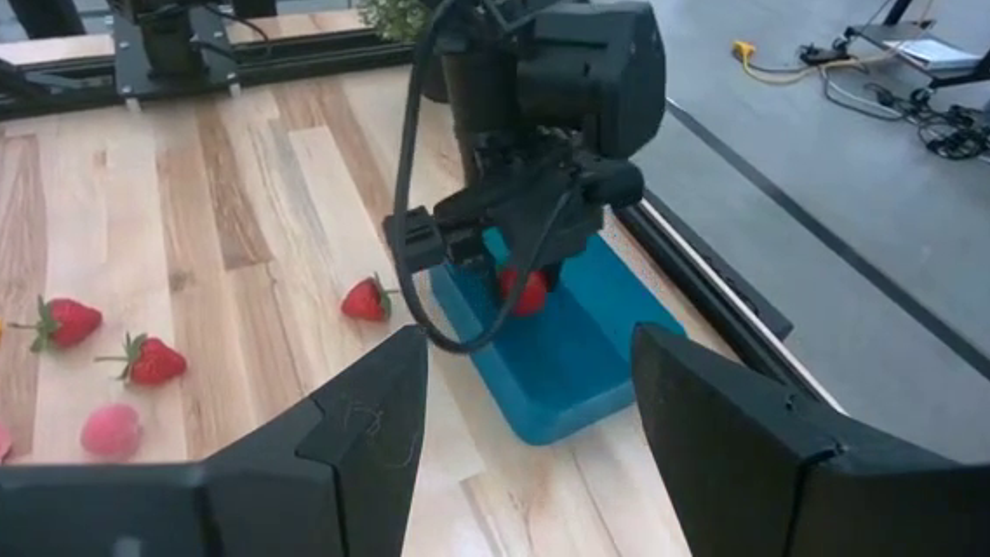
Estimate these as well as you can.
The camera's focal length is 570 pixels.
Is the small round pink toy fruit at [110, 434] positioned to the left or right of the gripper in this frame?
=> left
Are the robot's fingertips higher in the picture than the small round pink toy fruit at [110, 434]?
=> yes
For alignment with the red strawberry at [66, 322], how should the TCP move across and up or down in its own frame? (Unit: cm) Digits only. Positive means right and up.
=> (-30.1, -13.3)
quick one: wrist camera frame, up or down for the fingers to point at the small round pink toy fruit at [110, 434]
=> down
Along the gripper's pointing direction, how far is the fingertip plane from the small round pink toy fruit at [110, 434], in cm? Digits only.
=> 18.5
